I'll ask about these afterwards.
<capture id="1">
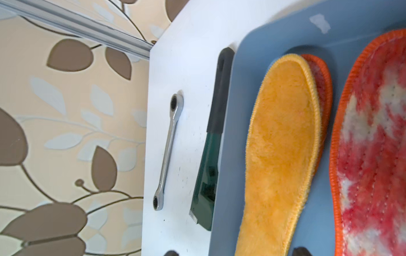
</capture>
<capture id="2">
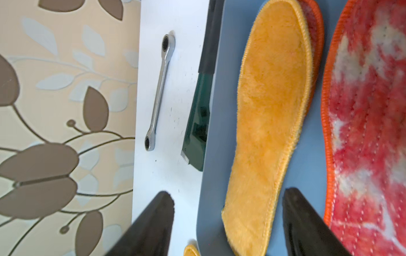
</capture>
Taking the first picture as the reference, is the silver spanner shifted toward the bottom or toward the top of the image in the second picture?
toward the top

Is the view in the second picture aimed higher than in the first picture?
no

